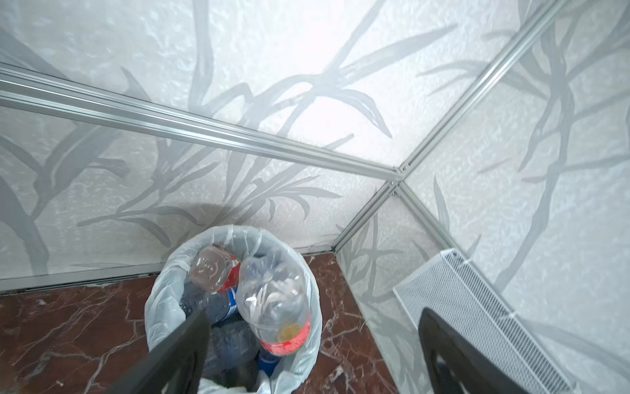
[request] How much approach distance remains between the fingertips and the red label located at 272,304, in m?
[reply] 0.178 m from the fingertips.
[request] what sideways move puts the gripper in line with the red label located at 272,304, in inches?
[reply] 2.4 in to the left.
